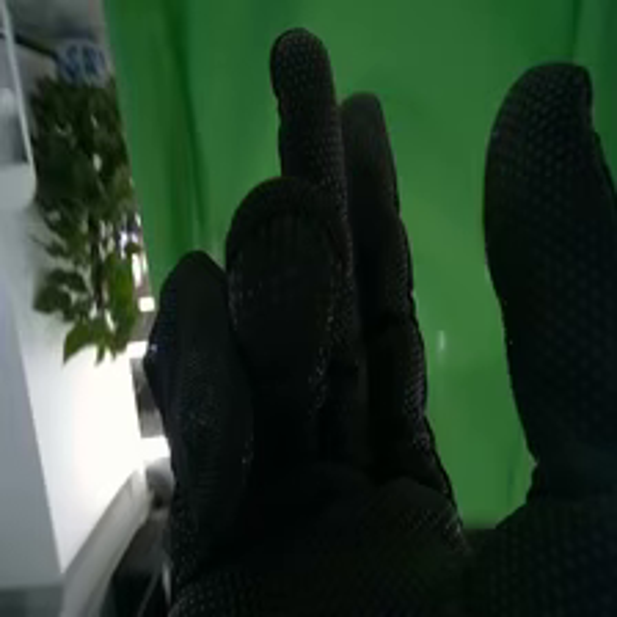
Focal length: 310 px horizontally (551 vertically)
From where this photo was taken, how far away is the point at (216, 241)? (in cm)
128.8 centimetres
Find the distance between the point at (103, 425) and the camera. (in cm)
269.5 centimetres
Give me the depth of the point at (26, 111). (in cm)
213.8 centimetres
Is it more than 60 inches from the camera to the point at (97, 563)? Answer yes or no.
Yes
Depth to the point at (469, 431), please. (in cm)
125.9 centimetres
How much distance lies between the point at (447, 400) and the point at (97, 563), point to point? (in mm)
2805 millimetres
